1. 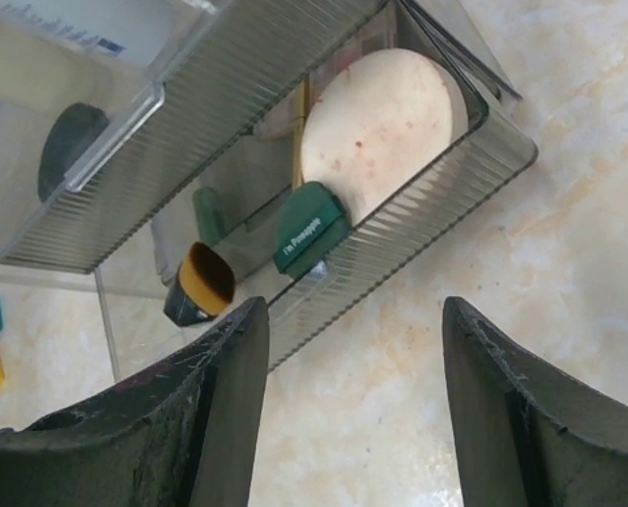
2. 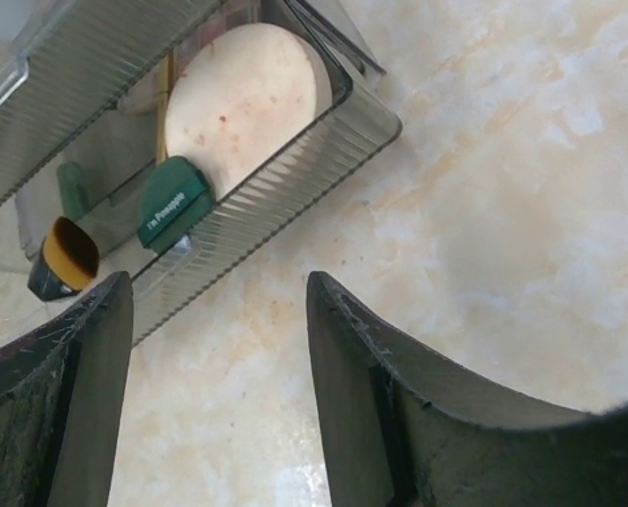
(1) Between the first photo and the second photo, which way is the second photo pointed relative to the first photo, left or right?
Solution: right
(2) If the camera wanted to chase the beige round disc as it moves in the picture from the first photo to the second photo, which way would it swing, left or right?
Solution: left
